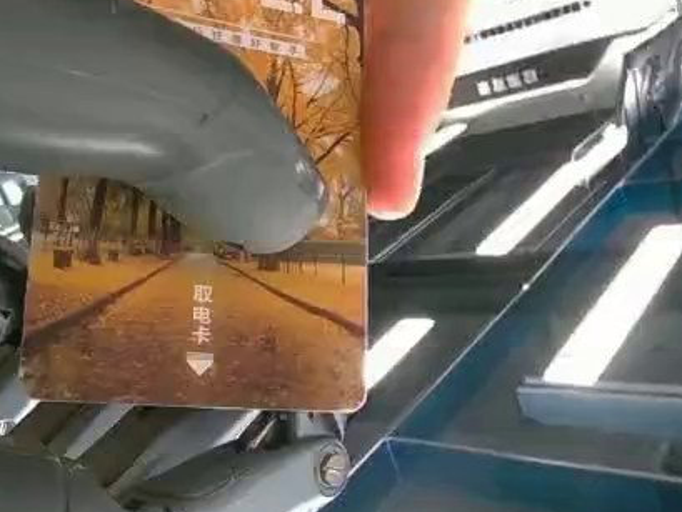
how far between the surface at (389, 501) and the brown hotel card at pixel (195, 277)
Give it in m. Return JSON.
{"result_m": 2.56}
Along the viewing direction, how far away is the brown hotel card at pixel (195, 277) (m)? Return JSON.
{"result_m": 0.11}
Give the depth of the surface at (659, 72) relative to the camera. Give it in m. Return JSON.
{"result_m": 4.75}
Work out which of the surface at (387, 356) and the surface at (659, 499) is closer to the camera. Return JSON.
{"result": "surface at (659, 499)"}
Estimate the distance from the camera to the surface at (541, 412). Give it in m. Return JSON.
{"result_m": 2.58}
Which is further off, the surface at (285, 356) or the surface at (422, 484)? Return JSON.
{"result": "surface at (422, 484)"}
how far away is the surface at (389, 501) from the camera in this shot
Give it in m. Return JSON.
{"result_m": 2.52}
